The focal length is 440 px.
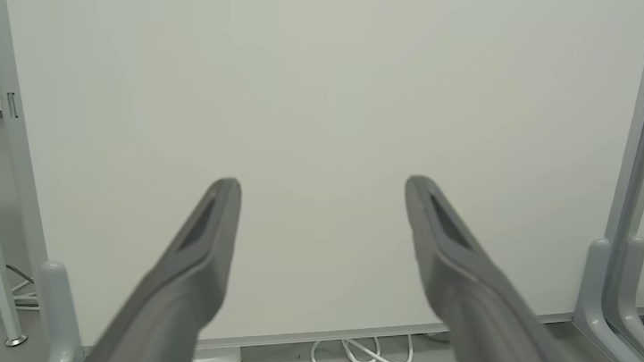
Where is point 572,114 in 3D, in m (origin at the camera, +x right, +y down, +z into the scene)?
(0.425, -0.112, 0.720)

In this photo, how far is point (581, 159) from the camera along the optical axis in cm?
75.3

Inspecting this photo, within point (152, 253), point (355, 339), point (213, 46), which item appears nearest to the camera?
point (213, 46)

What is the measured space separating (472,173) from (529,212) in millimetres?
142

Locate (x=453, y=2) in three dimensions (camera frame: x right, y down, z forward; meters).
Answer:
(0.196, -0.267, 0.634)

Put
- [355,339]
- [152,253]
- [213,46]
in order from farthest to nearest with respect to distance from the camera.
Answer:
[355,339] → [152,253] → [213,46]

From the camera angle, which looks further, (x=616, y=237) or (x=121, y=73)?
(x=616, y=237)

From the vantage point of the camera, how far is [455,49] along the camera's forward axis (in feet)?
2.17

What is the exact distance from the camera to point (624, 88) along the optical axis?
712 millimetres

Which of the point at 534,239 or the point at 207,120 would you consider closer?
the point at 207,120

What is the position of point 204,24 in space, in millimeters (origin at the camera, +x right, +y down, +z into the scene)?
(-165, -222, 614)

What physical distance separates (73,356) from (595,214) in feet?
3.14

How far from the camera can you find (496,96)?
695 millimetres

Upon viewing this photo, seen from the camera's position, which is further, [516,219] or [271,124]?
[516,219]

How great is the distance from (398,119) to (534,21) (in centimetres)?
25.8

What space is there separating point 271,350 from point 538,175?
0.61m

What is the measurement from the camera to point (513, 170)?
0.75 m

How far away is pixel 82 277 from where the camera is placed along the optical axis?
2.427ft

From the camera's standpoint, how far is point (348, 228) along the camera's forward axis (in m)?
0.75

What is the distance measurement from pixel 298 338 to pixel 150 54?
550mm

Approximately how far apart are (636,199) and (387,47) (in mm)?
566

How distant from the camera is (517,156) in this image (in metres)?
0.74

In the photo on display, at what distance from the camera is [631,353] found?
0.78 m
